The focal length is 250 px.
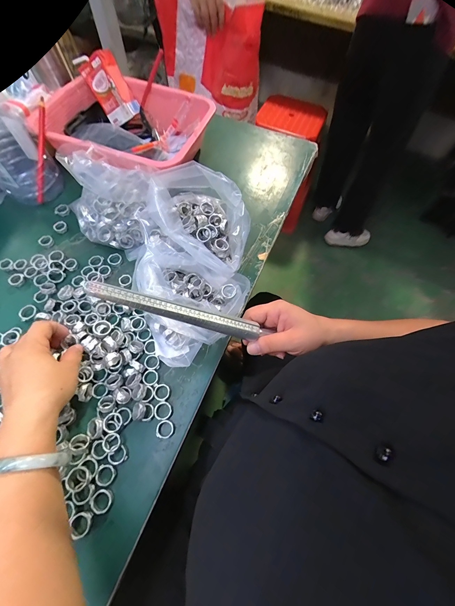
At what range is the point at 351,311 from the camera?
1.20 m

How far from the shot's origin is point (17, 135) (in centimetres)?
43.6

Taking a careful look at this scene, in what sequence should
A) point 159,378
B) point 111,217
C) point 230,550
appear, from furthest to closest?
point 111,217 > point 159,378 > point 230,550

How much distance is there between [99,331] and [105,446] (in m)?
0.14

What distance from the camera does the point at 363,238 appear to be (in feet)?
4.37

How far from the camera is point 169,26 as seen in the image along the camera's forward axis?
652 millimetres

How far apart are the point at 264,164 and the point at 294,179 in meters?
0.07

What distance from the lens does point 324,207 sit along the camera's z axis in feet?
4.40

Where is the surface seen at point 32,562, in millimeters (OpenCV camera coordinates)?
(-139, 186, 180)

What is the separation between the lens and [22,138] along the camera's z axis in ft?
1.44

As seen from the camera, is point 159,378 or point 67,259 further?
point 67,259

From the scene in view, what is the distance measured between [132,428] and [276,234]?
374mm

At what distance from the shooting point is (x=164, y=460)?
30.1 centimetres

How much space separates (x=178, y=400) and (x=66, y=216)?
38.4cm

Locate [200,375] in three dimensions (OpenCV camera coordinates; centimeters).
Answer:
(-3.8, 10.1, 34.9)

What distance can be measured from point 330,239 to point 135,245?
3.879 feet

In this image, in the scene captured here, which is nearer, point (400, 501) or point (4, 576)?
point (400, 501)

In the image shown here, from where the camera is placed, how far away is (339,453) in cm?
16.2

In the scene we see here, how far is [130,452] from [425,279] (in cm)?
159.5

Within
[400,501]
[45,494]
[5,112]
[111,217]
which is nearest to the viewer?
[400,501]

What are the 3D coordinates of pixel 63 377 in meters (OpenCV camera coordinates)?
(-0.175, 0.080, 0.269)

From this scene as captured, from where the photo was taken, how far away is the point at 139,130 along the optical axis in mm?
546

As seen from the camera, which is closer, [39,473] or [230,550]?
[230,550]
